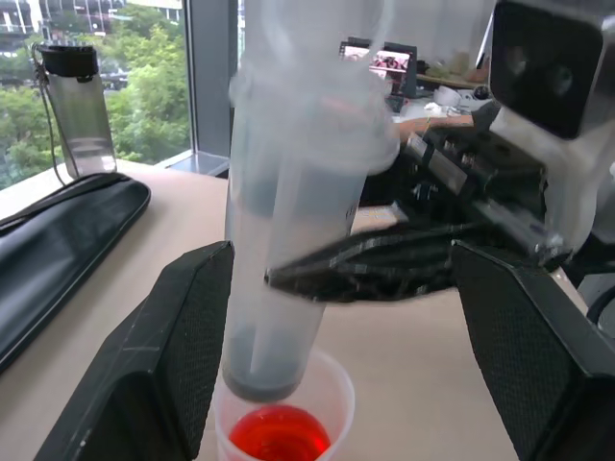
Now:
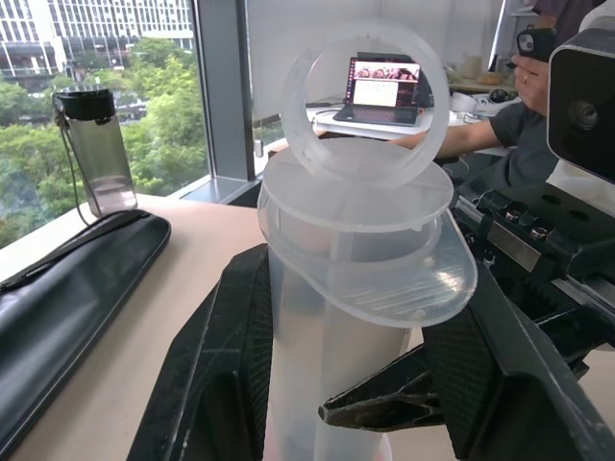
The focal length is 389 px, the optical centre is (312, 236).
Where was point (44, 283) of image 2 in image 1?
[18, 237]
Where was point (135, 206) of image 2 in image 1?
[115, 170]
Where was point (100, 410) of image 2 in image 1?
[73, 360]
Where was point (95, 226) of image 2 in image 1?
[72, 186]
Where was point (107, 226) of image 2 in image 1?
[85, 186]
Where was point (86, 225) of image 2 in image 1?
[62, 184]
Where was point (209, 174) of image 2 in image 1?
[190, 149]
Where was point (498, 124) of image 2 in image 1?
[478, 118]
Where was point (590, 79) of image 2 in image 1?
moved
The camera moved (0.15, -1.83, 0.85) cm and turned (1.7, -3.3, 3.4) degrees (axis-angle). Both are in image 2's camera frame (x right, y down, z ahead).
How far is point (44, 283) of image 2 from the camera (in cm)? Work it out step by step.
Match in image 1: (18, 237)
Lens distortion: small
Corrected for the turn = (18, 237) rotated by (-1.7, 3.3, -3.4) degrees = (52, 264)
Shift in y = 264 − 283 = -19 px
Pixels from centre = 264 − 236 = 28 px
Depth = (focal length × move down − pixels from centre × move ahead) ÷ shift = (389 × (-1.83) − 28 × 0.85) ÷ (-19) = (-711.87 − 23.8) ÷ (-19) = -735.67 ÷ (-19) = 38.7 cm
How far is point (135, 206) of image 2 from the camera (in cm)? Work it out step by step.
Match in image 1: (115, 170)
Lens distortion: small
Corrected for the turn = (115, 170) rotated by (-1.7, 3.3, -3.4) degrees = (140, 194)
Shift in y = 194 − 206 = -12 px
Pixels from centre = 194 − 236 = -42 px
Depth = (focal length × move down − pixels from centre × move ahead) ÷ shift = (389 × (-1.83) − (-42) × 0.85) ÷ (-12) = (-711.87 − (-35.7)) ÷ (-12) = -676.17 ÷ (-12) = 56.3 cm
